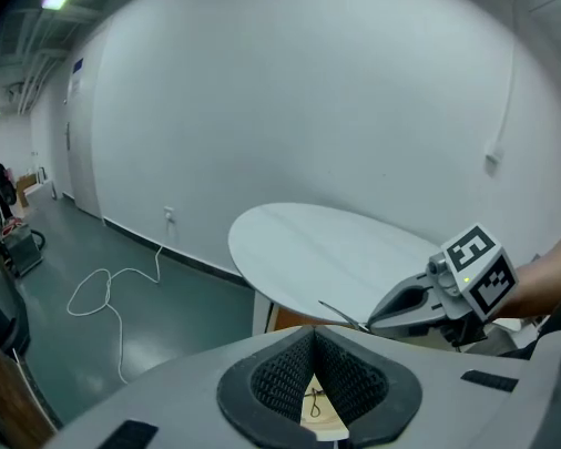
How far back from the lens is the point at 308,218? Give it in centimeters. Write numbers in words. Fifty-eight centimetres
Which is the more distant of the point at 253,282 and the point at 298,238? The point at 298,238
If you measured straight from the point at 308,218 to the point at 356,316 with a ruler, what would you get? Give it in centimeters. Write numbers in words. Thirty-eight centimetres
